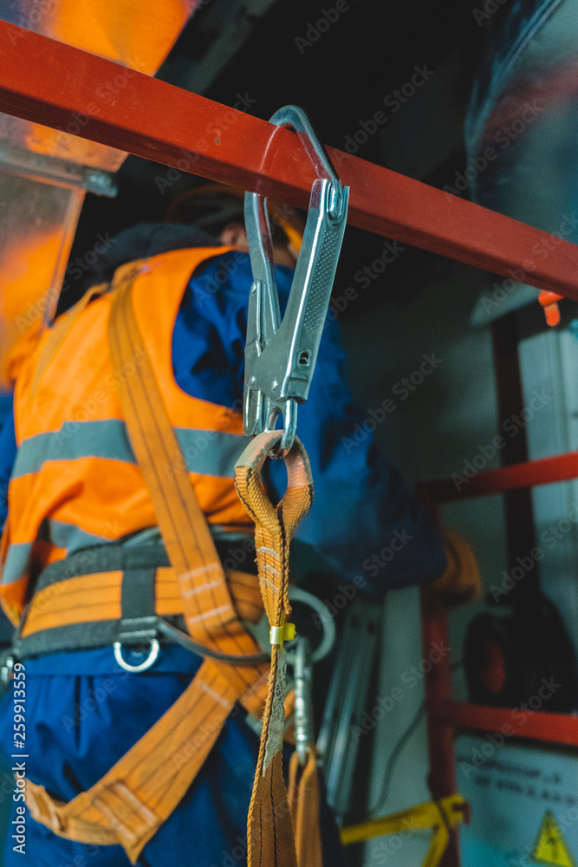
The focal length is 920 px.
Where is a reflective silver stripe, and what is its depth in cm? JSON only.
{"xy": [120, 448], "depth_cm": 125.5}
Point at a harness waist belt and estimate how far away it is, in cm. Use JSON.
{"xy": [116, 600], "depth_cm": 119.8}
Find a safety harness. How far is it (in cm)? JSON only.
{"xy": [204, 620], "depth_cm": 118.2}
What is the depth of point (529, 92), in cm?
128.1
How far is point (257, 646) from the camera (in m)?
1.230
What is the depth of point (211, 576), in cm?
119.5
